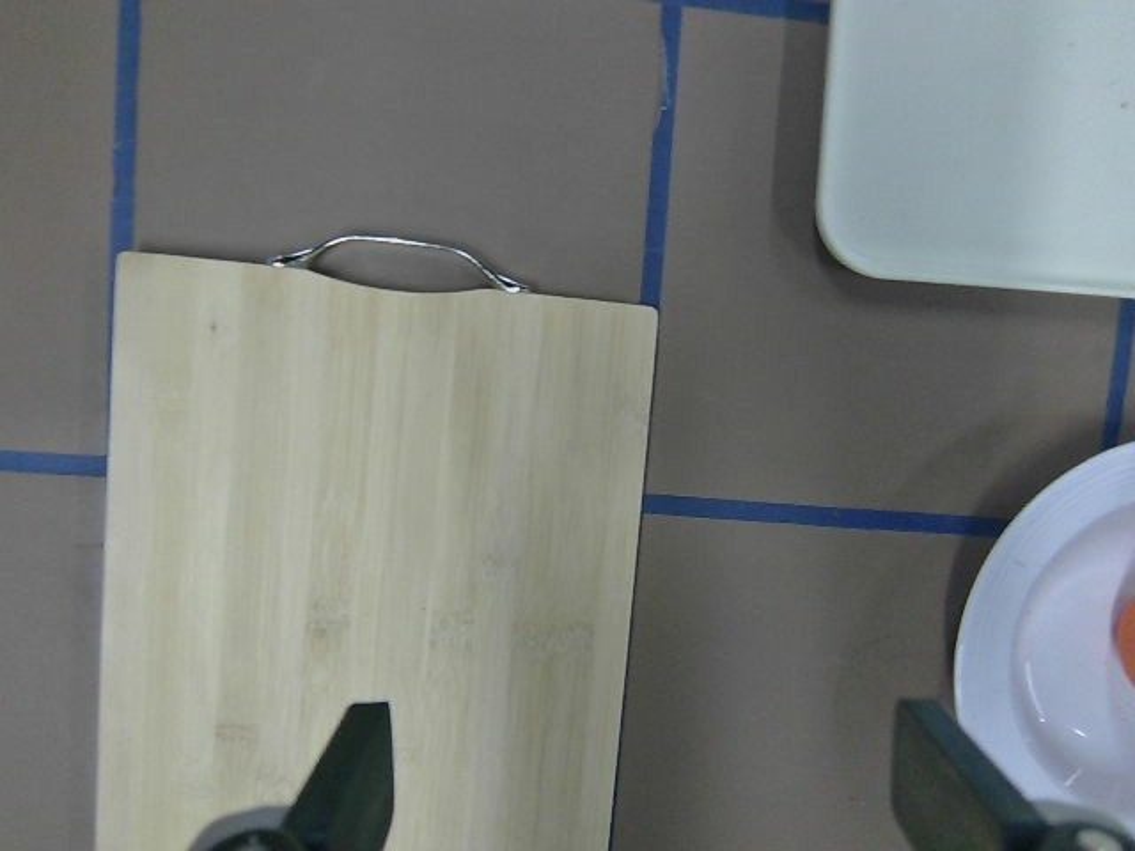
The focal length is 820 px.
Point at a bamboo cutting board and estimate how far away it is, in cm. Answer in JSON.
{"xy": [376, 497], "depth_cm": 38.0}
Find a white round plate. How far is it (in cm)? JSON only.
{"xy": [1041, 687], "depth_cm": 41.4}
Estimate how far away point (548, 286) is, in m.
0.386
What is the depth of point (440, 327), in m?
0.377
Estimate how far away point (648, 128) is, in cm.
38.3
